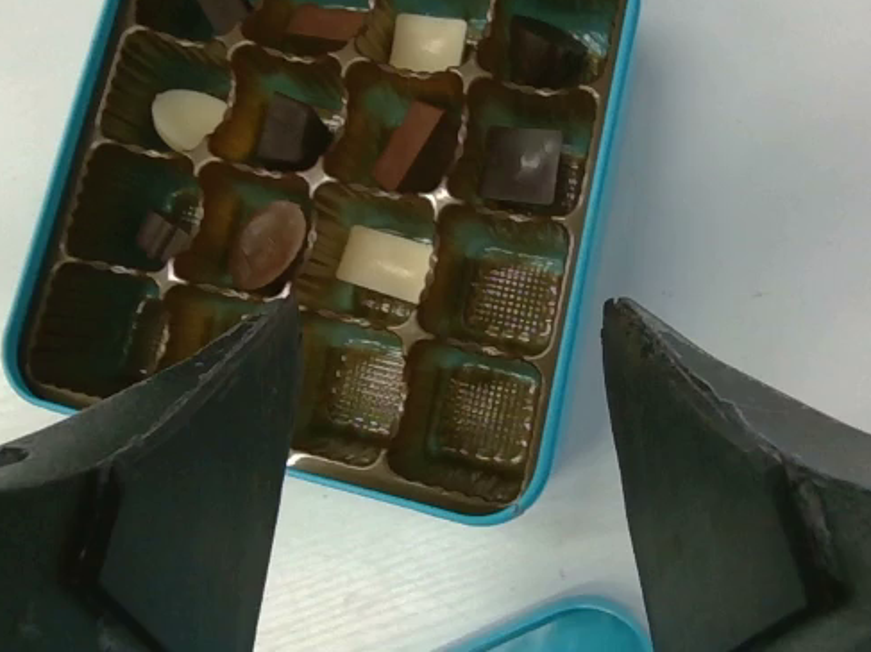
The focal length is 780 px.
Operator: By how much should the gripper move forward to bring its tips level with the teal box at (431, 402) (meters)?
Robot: 0.04m.
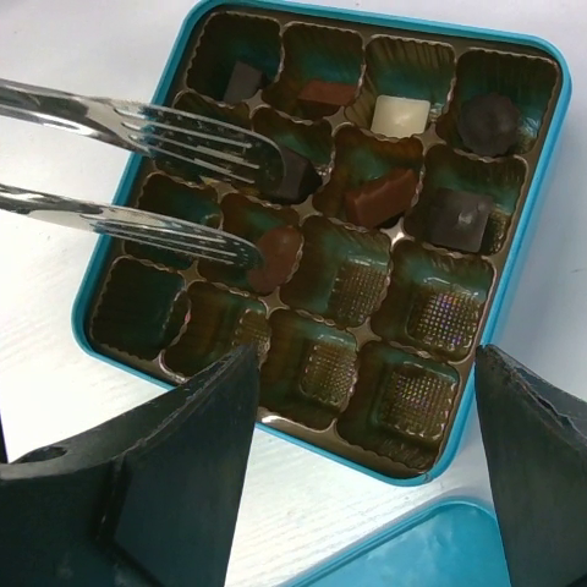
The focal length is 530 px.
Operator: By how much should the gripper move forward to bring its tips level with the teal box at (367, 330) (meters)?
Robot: 0.04m.
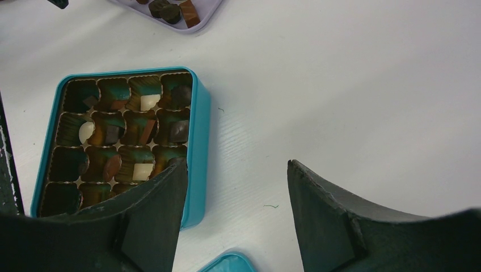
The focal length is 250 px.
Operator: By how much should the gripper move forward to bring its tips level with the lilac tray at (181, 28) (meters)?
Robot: 0.27m.
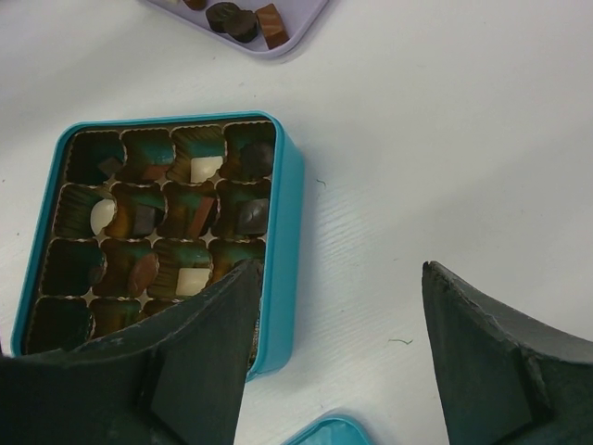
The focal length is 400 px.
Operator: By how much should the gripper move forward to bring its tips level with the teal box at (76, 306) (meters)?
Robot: 0.05m.
